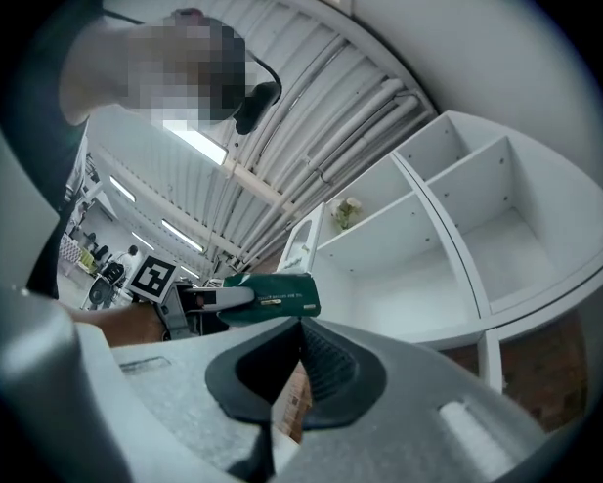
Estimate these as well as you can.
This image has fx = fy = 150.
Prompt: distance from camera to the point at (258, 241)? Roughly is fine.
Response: 248 cm.

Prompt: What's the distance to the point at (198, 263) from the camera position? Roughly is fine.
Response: 468 cm.

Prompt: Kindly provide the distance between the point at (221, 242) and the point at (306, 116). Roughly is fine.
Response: 320 cm.

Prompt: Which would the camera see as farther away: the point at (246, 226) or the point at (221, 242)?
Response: The point at (221, 242).

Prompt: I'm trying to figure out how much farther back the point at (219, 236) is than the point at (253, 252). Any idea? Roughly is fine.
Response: 67 cm.

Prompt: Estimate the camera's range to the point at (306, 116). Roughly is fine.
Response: 127 cm.

